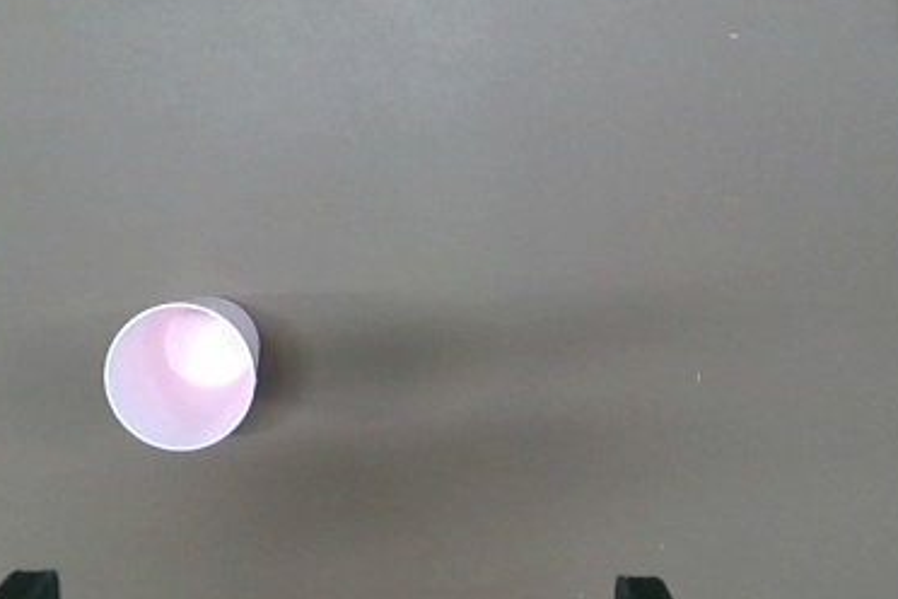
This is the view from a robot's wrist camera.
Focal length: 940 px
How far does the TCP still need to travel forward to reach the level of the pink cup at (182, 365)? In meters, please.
0.377 meters forward.

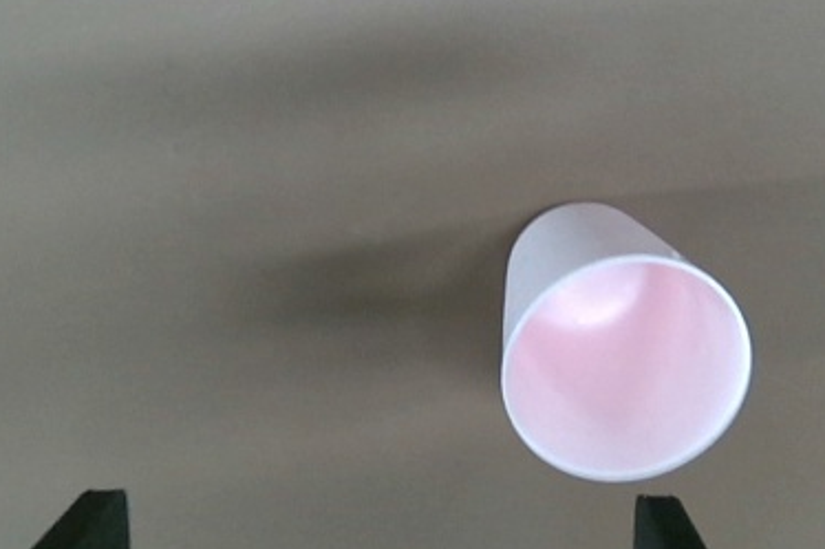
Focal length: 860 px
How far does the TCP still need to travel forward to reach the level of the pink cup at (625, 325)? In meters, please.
0.159 meters forward.

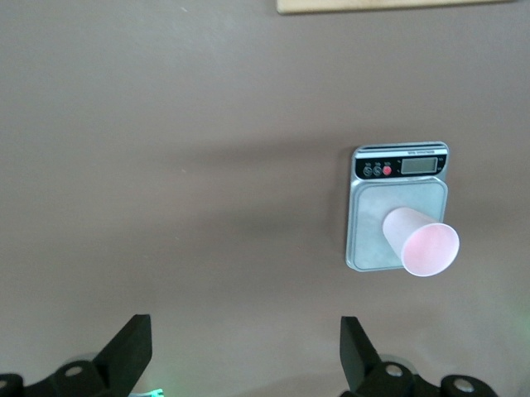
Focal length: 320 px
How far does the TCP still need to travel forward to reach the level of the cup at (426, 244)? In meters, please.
0.246 meters forward.

